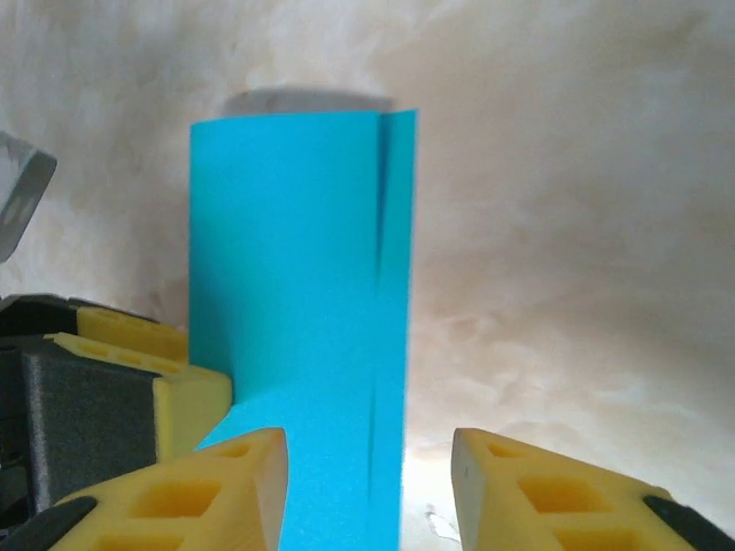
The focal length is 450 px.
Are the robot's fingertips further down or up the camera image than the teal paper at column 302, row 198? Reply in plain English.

In the camera image, the robot's fingertips appear further down.

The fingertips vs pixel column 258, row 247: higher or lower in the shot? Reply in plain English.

The fingertips are lower in the shot.

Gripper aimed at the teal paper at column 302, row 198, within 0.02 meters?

No.

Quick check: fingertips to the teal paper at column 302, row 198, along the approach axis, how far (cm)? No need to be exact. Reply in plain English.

The along-axis distance from the fingertips to the teal paper at column 302, row 198 works out to 9 centimeters.

